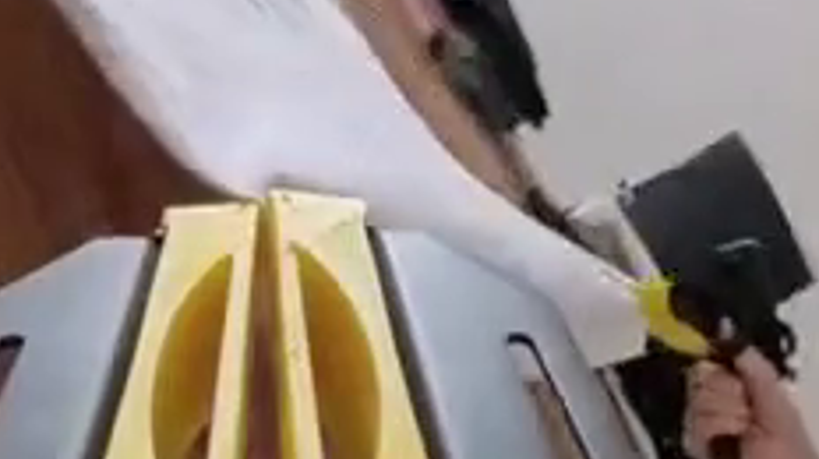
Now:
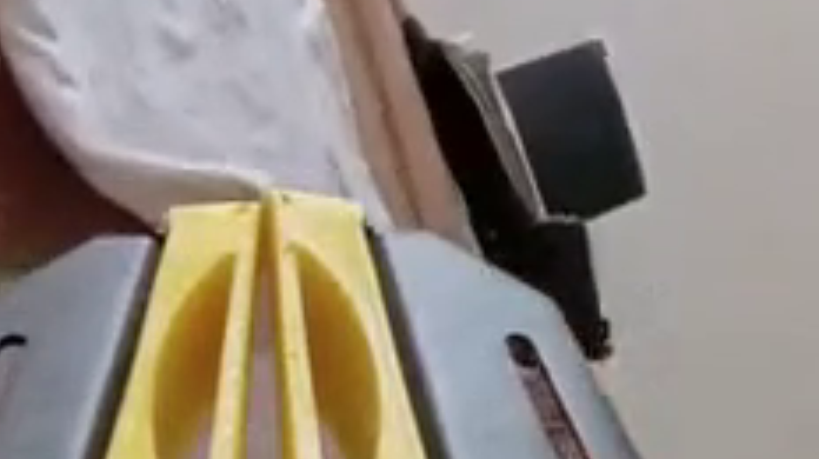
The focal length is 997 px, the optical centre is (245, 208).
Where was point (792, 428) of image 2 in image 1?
out of view
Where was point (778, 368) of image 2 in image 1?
out of view
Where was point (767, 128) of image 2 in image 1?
out of view
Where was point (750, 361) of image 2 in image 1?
out of view
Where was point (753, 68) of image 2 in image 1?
out of view
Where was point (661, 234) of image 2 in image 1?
out of view
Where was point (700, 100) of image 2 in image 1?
out of view
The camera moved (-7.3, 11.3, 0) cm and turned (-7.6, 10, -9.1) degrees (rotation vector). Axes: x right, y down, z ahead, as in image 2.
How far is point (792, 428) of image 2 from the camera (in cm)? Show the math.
Match in image 1: out of view, so can't triangulate
Depth: about 316.6 cm
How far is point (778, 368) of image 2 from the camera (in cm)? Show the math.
Match in image 1: out of view, so can't triangulate
Depth: about 320.8 cm
